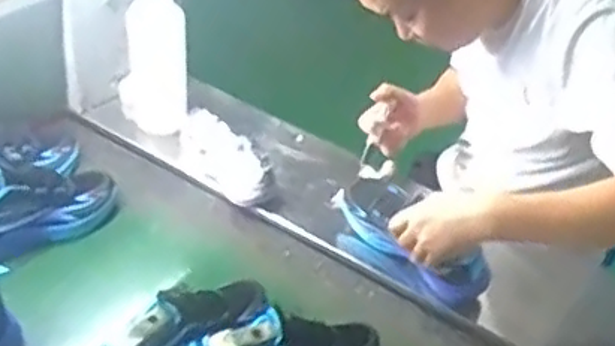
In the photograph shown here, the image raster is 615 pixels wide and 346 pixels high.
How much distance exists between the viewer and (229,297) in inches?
45.42

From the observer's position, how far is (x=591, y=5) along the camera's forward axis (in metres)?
1.121

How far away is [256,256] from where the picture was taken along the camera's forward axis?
1.382 metres

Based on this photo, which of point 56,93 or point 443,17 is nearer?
point 443,17

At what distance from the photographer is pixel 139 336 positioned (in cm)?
101.2

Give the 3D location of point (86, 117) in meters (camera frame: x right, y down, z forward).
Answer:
(-0.405, -0.100, 1.546)

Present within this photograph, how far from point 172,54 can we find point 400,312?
586 mm

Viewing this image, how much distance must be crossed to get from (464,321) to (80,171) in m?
0.696

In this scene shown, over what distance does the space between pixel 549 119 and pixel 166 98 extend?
66.1cm

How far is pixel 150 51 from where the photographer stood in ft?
4.728

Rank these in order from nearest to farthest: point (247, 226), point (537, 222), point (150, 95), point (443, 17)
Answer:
point (537, 222) → point (443, 17) → point (247, 226) → point (150, 95)

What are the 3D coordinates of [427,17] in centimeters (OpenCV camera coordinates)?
(16.5, -21.2, 118.0)

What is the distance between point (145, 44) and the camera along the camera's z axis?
1433 mm

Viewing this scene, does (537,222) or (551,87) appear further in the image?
(551,87)

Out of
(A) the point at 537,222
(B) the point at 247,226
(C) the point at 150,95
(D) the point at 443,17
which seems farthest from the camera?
(C) the point at 150,95

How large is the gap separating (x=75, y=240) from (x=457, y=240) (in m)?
0.602

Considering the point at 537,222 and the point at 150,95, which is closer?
the point at 537,222

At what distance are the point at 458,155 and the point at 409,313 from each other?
1.281 feet

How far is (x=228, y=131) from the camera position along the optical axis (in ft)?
4.738

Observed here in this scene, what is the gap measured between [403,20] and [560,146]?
290mm

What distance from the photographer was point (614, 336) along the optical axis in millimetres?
1395

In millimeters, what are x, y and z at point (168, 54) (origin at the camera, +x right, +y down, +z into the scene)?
(-237, -199, 1451)

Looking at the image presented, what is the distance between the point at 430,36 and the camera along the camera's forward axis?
4.000 ft
